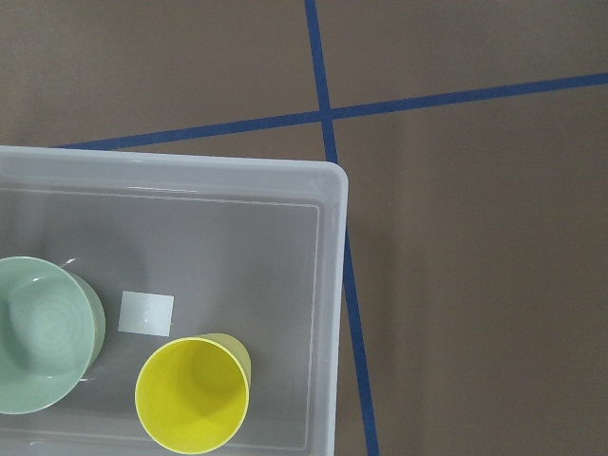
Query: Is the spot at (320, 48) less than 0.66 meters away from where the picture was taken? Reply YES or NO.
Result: YES
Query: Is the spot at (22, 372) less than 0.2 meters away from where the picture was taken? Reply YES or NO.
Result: NO
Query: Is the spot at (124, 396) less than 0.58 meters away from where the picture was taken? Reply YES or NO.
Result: YES
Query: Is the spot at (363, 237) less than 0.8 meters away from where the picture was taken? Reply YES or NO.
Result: YES
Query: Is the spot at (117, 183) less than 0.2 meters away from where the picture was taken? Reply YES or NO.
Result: NO
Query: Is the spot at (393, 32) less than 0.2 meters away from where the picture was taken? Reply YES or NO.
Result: NO
